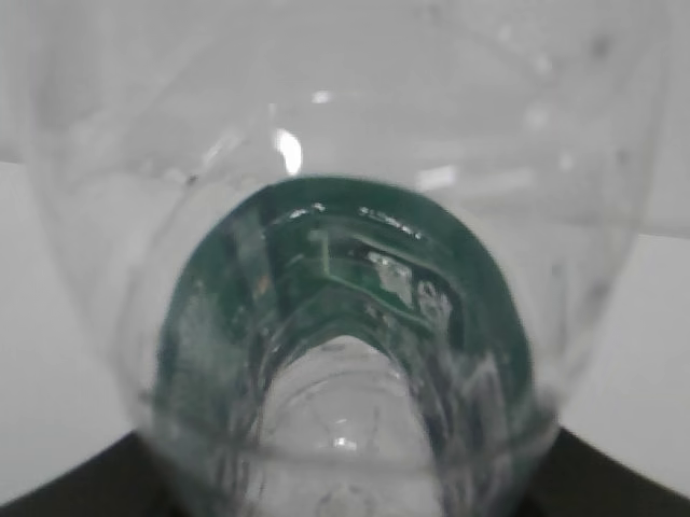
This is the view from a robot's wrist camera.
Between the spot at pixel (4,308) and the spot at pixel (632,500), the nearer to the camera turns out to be the spot at pixel (632,500).
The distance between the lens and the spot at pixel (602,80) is 36.6 cm.
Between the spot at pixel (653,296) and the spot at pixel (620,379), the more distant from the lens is the spot at pixel (653,296).
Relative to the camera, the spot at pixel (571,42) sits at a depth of 35.8 cm.
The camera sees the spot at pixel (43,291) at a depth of 30.2 cm.
